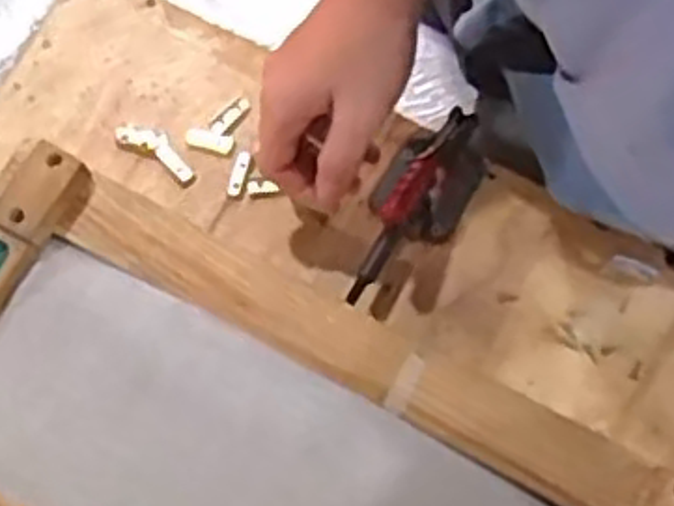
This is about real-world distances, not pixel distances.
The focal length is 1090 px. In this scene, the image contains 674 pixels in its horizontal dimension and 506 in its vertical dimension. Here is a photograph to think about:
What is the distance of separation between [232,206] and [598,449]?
0.27 meters

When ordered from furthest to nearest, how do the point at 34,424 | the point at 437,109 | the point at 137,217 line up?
the point at 437,109, the point at 137,217, the point at 34,424

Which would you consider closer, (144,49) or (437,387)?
(437,387)

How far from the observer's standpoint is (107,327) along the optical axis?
2.052 feet

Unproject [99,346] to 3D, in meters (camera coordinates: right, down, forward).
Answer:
(-0.135, 0.053, 0.621)

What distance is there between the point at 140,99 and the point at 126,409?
221 millimetres

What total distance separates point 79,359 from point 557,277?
0.29m

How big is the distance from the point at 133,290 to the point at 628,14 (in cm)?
34.2

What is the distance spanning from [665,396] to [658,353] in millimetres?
27

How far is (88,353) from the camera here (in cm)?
62.0

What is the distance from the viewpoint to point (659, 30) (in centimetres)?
39.7

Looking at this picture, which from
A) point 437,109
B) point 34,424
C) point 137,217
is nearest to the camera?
point 34,424

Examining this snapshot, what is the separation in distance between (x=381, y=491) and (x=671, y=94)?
0.918ft

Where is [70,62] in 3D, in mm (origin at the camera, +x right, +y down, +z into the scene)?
(-178, -127, 734)

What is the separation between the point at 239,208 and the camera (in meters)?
0.70

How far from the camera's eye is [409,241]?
2.259ft

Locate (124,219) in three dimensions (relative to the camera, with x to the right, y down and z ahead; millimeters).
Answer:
(-129, -20, 665)

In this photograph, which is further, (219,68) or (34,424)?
(219,68)

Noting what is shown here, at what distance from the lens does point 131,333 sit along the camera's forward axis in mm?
626

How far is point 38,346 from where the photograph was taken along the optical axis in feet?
2.05

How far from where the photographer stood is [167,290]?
646 millimetres

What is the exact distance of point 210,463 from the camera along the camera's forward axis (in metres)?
0.60

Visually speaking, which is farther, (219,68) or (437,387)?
(219,68)
